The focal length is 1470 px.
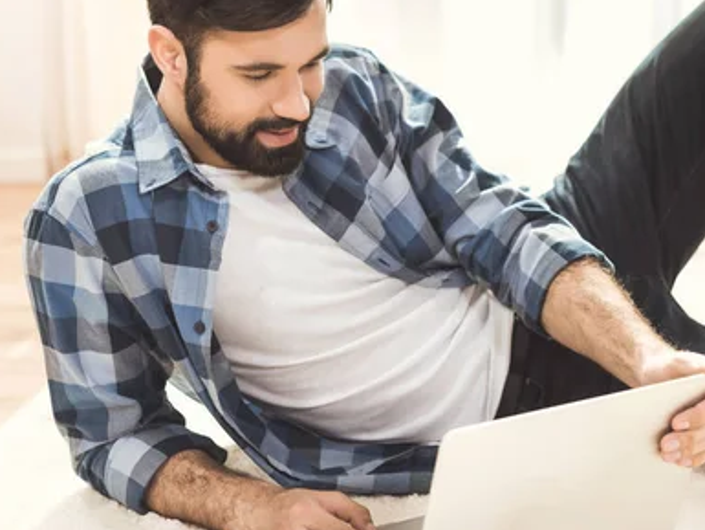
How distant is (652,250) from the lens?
1.67m

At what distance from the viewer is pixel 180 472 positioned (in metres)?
1.48

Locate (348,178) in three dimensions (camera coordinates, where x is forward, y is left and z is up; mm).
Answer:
(1534, 4, 90)

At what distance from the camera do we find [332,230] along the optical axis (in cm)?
152

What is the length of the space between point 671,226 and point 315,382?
480 millimetres

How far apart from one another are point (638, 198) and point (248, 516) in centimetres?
59

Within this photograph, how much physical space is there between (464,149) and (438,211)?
0.08 metres

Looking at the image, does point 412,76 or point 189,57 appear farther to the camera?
point 412,76

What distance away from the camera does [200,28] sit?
1413mm

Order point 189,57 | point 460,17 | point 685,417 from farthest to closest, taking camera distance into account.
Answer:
point 460,17 > point 189,57 > point 685,417

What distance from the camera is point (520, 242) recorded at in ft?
4.96

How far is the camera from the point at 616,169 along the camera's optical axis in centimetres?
168

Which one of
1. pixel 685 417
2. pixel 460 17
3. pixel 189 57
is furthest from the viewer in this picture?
pixel 460 17

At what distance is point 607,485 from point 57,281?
56cm

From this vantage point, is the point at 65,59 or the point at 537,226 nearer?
the point at 537,226

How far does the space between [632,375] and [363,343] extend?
0.28 meters

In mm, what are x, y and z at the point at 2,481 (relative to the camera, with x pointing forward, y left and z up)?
(1733, 408, -252)

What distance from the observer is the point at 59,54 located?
363 centimetres

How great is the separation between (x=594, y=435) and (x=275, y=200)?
466 millimetres

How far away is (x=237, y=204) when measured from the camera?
4.87 ft

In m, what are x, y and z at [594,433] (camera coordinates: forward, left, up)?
(1.19, -0.20, -0.14)

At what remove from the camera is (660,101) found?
167 cm
